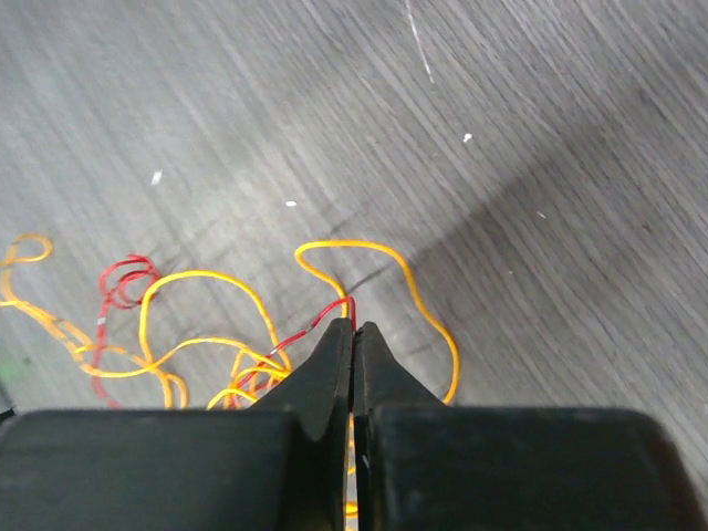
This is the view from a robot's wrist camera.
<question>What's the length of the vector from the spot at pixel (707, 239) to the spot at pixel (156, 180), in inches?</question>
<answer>8 in</answer>
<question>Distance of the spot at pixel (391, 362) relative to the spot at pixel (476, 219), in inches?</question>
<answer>3 in</answer>
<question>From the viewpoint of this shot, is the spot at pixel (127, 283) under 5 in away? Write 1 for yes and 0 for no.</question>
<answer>0</answer>
